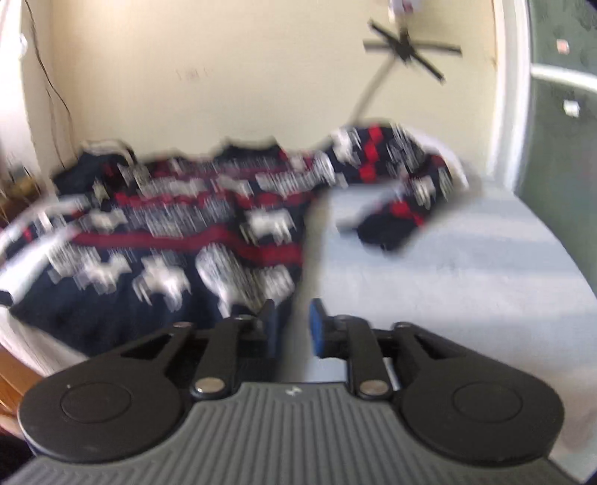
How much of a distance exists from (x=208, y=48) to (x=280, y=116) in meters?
0.25

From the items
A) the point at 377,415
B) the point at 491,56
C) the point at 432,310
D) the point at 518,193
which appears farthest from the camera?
the point at 518,193

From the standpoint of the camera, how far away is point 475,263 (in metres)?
0.24

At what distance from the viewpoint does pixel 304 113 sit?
556 mm

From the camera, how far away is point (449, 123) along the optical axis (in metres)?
0.50

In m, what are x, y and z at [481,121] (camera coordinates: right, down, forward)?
(0.416, -0.289, 0.482)

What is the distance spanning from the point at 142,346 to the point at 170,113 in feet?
2.26

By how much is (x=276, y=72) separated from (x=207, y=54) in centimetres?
17.3

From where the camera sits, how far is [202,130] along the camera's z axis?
0.60 metres

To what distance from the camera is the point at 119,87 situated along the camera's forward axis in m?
0.55

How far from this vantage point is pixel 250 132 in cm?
59.5

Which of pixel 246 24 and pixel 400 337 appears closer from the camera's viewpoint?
pixel 400 337

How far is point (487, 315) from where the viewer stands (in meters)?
0.19

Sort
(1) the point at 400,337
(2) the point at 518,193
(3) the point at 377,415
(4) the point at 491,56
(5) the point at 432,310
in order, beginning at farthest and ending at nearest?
(2) the point at 518,193 → (4) the point at 491,56 → (5) the point at 432,310 → (1) the point at 400,337 → (3) the point at 377,415

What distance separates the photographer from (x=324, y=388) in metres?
0.06

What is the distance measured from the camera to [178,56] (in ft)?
1.64

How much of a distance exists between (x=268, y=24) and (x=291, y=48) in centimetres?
7.8

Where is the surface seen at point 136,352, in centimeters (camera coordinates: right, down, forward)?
(-4.9, 3.2, 7.0)

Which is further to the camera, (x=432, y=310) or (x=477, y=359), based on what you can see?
(x=432, y=310)

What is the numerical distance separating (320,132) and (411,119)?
0.20 m

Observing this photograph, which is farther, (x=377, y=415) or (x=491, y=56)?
(x=491, y=56)

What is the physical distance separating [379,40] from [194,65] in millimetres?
417

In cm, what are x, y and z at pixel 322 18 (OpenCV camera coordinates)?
(5.1, -47.8, 42.7)
